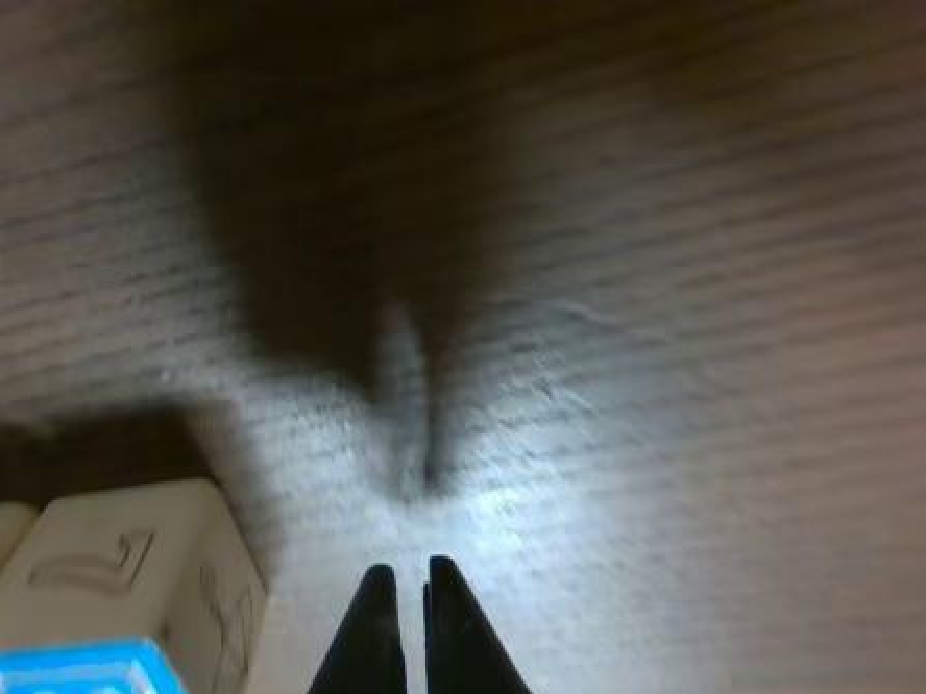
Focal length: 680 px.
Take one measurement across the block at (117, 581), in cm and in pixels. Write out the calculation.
Real size ≈ 3.8 cm
Edges: (19, 549), (256, 628)
Size in the image = sqrt((256 - 19)^2 + (628 - 549)^2) = 250 px
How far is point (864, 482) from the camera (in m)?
0.101
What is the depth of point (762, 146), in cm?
7.8
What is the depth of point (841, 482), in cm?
10.1
